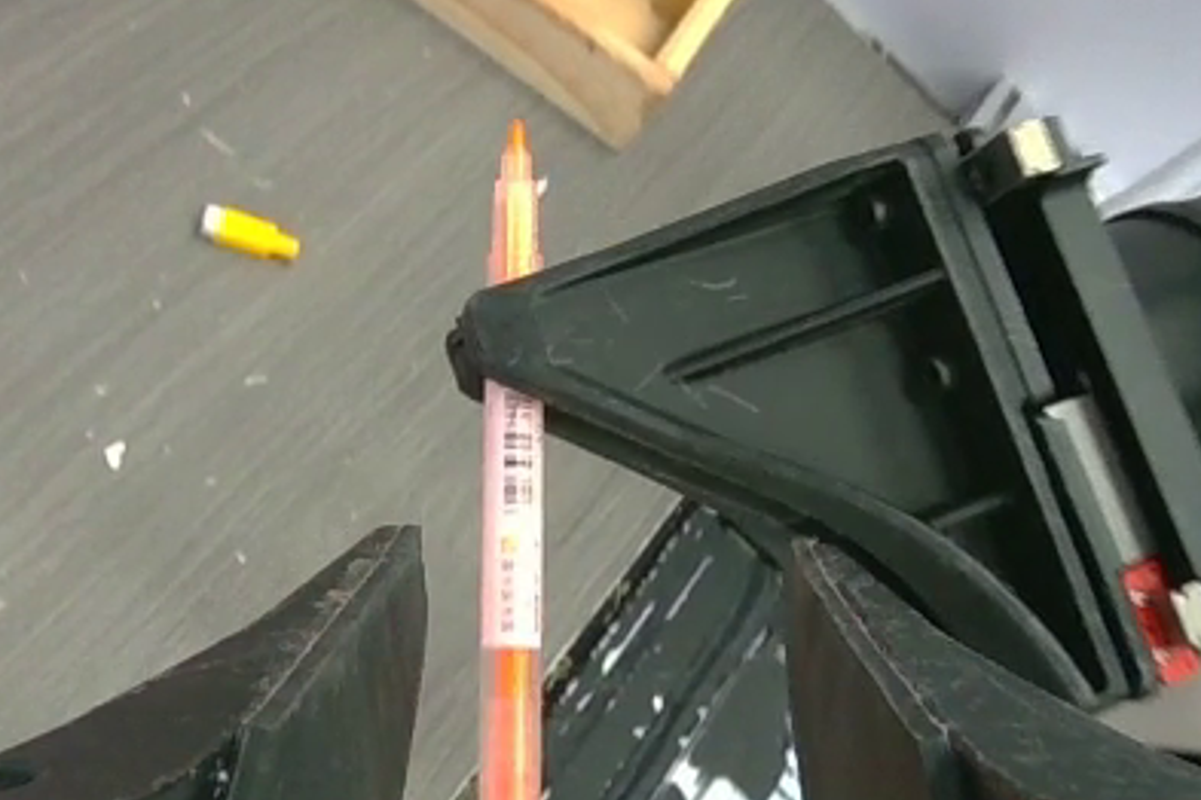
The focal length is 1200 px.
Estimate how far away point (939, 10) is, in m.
0.796
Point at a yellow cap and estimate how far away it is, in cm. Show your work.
Pixel: (239, 230)
Endpoints: (203, 219), (296, 250)
Apparent span = √((296 − 203)² + (250 − 219)²) = 98 px
Physical span ≈ 4.0 cm
Depth = focal length × physical span ÷ apparent span = 1200 × 4.0 ÷ 98 = 49.0 cm
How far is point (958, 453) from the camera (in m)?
0.205
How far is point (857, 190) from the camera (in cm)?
20.4
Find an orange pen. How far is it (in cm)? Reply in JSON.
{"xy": [511, 496], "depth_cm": 19.5}
